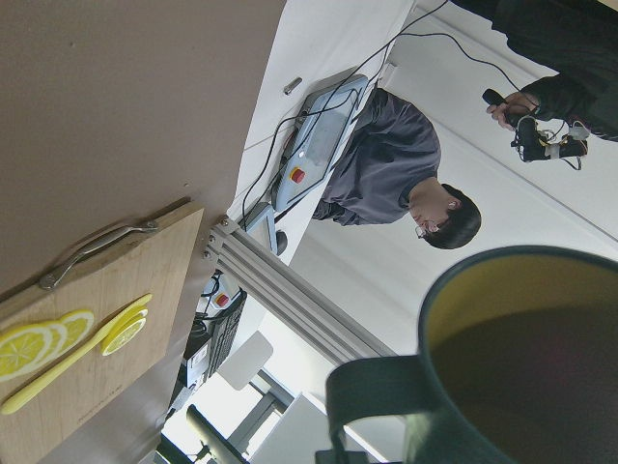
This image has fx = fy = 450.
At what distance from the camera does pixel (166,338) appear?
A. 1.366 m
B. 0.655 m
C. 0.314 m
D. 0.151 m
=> B. 0.655 m
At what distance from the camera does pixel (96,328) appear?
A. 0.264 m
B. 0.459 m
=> B. 0.459 m
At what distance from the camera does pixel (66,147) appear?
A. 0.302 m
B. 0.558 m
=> A. 0.302 m
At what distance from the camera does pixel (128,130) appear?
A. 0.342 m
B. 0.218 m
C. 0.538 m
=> A. 0.342 m
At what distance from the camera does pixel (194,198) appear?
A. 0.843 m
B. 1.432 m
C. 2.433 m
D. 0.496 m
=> D. 0.496 m
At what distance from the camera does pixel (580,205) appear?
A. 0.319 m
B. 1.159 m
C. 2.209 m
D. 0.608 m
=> C. 2.209 m
